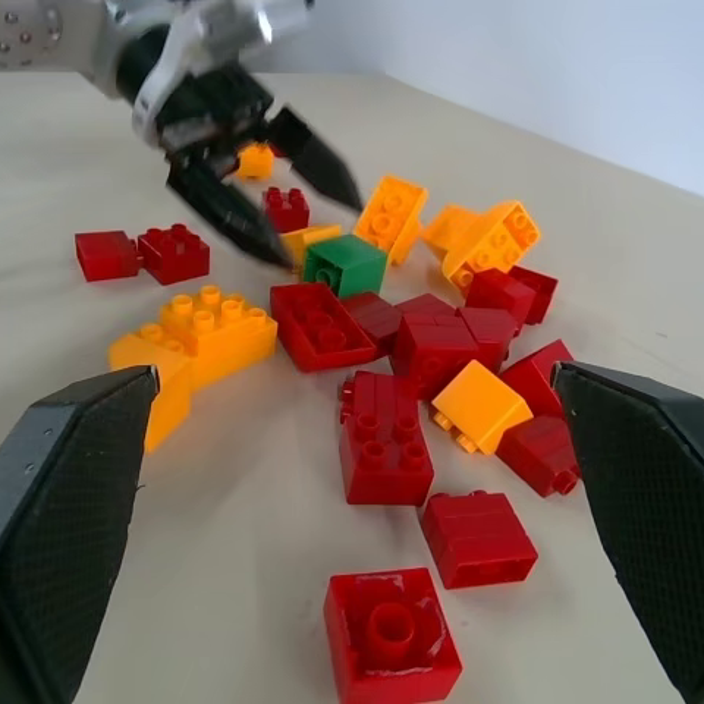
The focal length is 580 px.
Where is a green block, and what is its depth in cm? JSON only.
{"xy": [343, 263], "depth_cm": 31.2}
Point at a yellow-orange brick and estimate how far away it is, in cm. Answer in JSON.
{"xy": [477, 404], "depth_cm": 25.0}
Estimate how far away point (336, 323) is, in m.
0.291
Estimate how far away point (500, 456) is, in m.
0.252
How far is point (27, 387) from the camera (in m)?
0.247
